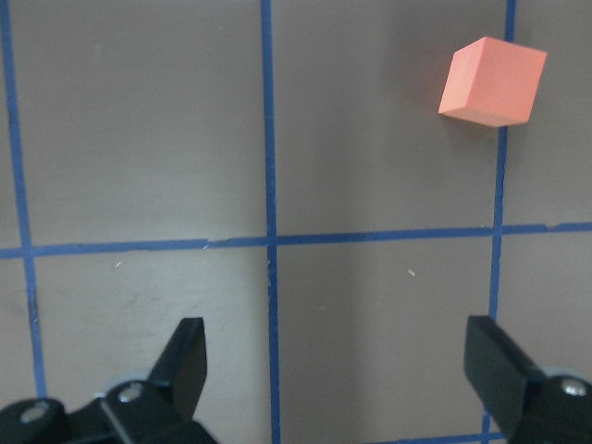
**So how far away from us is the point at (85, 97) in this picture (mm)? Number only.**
407

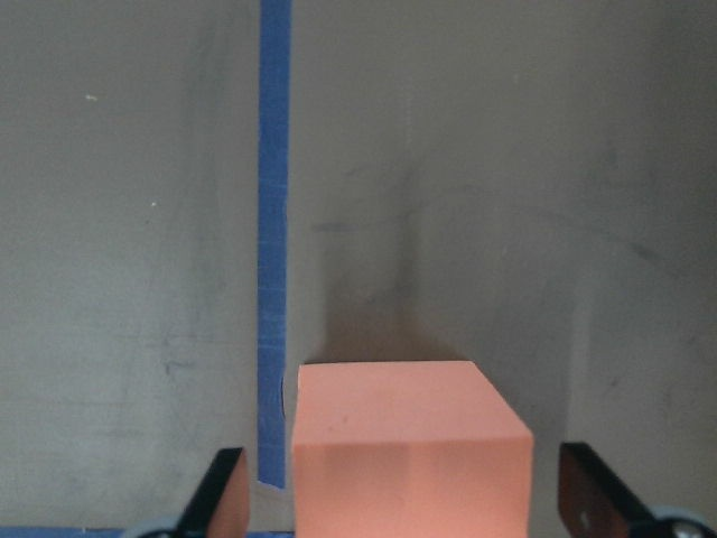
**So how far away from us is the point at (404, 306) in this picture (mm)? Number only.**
184

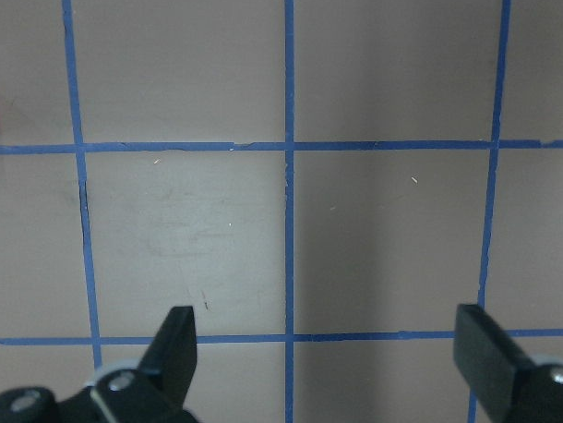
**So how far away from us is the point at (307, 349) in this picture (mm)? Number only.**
528

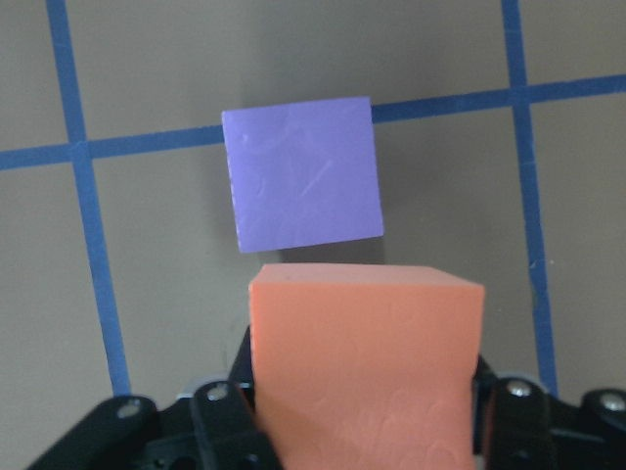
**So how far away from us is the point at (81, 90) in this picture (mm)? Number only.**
231

